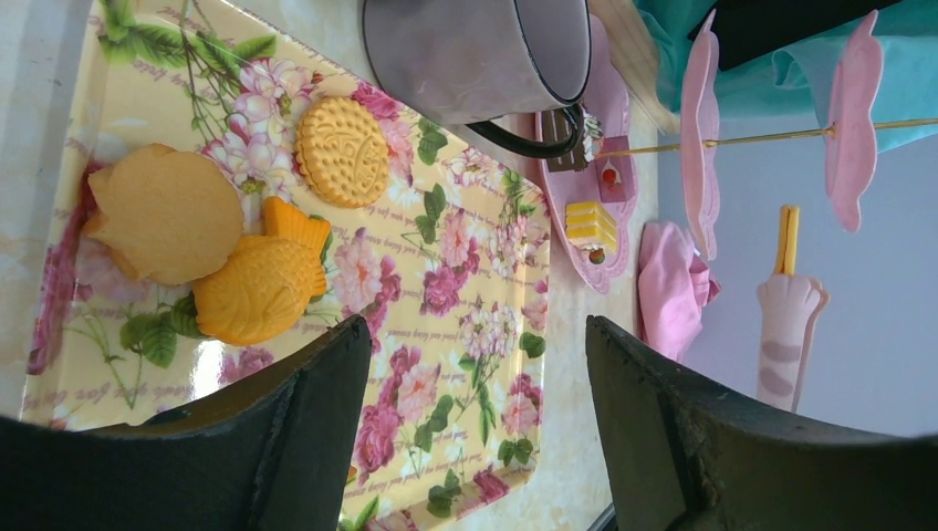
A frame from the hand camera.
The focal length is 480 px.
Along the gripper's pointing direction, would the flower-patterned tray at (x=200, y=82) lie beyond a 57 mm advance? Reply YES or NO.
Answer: YES
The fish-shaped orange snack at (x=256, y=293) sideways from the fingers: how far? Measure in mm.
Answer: Should be 76 mm to the left.
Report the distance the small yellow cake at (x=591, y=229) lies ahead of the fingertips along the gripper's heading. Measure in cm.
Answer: That'd be 19.8 cm.
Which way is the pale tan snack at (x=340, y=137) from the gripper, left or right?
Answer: For the pale tan snack at (x=340, y=137), it's left.
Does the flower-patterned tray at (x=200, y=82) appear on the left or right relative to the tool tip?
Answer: It's left for the flower-patterned tray at (x=200, y=82).
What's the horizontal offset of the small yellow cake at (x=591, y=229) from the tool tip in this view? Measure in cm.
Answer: It comes to 9.4 cm to the right.
